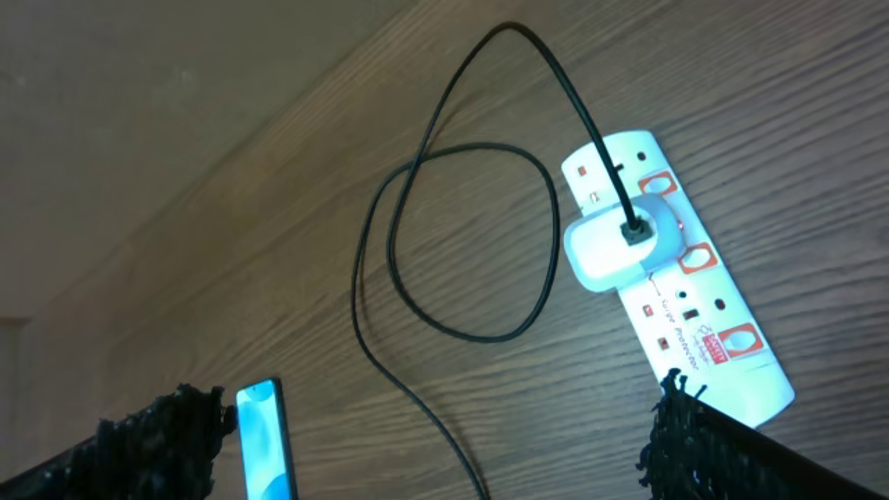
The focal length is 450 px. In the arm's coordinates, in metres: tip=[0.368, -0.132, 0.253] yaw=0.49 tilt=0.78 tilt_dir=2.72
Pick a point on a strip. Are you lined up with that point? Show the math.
Strip: pixel (689, 313)
Going straight down, the gripper lands at: (632, 350)
Gap right in the picture ≈ 0.038 m
Gap up in the picture ≈ 0.025 m
Picture right, in the arm's axes = (cos(yaw), sin(yaw)) = (cos(0.49), sin(0.49)) = (0.882, 0.471)
Picture up, in the arm's axes = (-sin(yaw), cos(yaw)) = (-0.471, 0.882)
Move = gap right × picture right + gap up × picture up = 0.038 × (0.882, 0.471) + 0.025 × (-0.471, 0.882) = (0.022, 0.040) m
New position = tip + move = (0.368, -0.132) + (0.022, 0.040) = (0.390, -0.092) m
Distance to move = √(0.022² + 0.040²) = 0.046 m
Lined up (within 0.02 m)? 0.046 ≥ 0.02, so no
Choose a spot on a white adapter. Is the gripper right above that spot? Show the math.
White adapter: pixel (610, 243)
Going straight down, the gripper lands at: (632, 350)
Gap right in the picture ≈ -0.001 m
Gap up in the picture ≈ 0.068 m
Picture right, in the arm's axes = (cos(yaw), sin(yaw)) = (cos(0.49), sin(0.49)) = (0.882, 0.471)
Picture up, in the arm's axes = (-sin(yaw), cos(yaw)) = (-0.471, 0.882)
Move = gap right × picture right + gap up × picture up = -0.001 × (0.882, 0.471) + 0.068 × (-0.471, 0.882) = (-0.033, 0.060) m
New position = tip + move = (0.368, -0.132) + (-0.033, 0.060) = (0.335, -0.072) m
Distance to move = √((-0.033)² + 0.060²) = 0.068 m
Lined up (within 0.02 m)? 0.068 ≥ 0.02, so no
